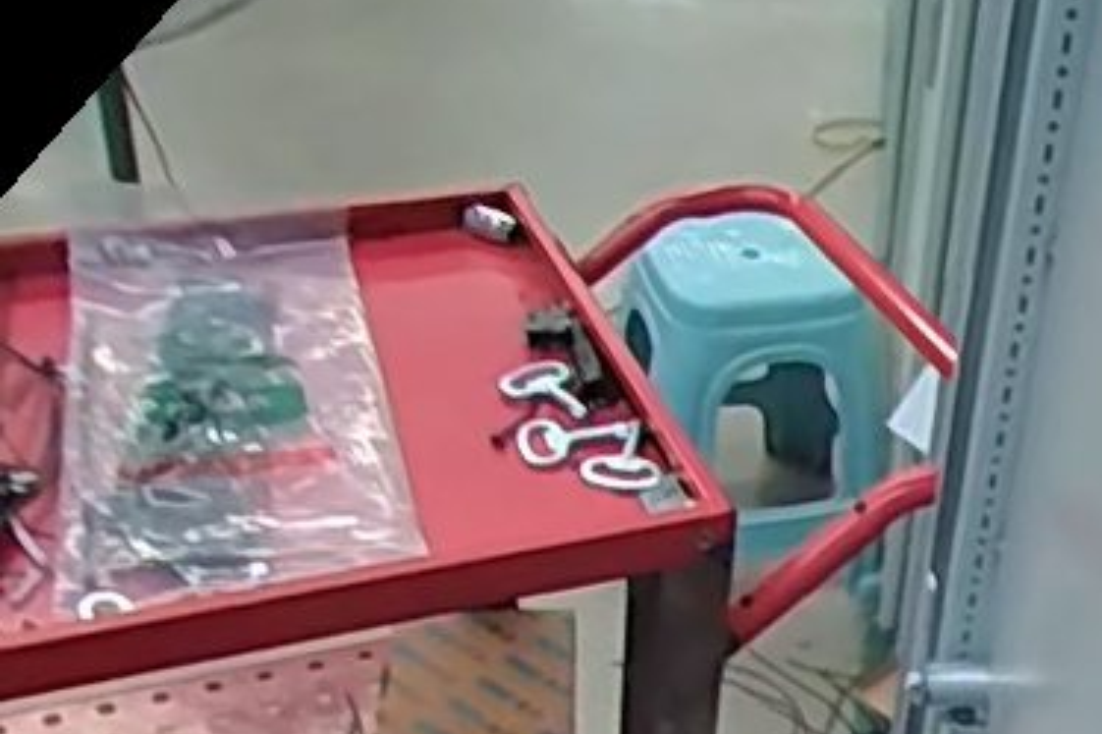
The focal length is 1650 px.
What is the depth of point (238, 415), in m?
0.869
